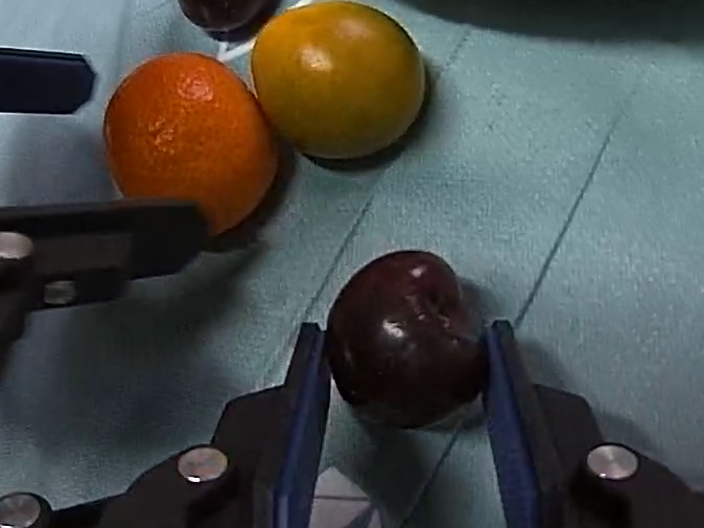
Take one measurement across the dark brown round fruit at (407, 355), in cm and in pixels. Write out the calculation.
True span ≈ 3.1 cm
Endpoints: (367, 263), (436, 421)
Apparent span = √((436 − 367)² + (421 − 263)²) = 172 px
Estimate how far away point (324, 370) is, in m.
0.106
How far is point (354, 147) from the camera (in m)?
0.149
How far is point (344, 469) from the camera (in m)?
0.129
